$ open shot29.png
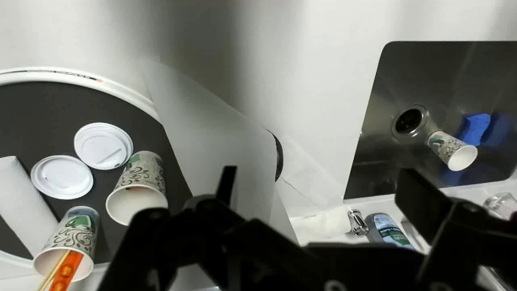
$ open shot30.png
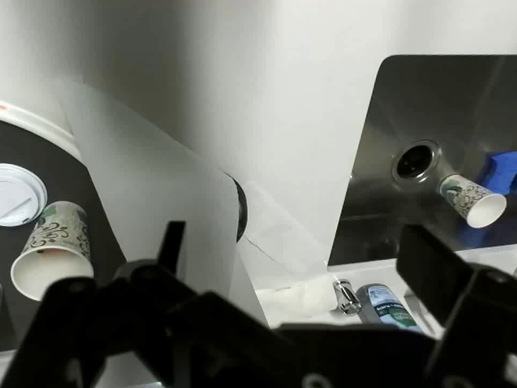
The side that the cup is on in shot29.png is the left.
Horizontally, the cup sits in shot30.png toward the left.
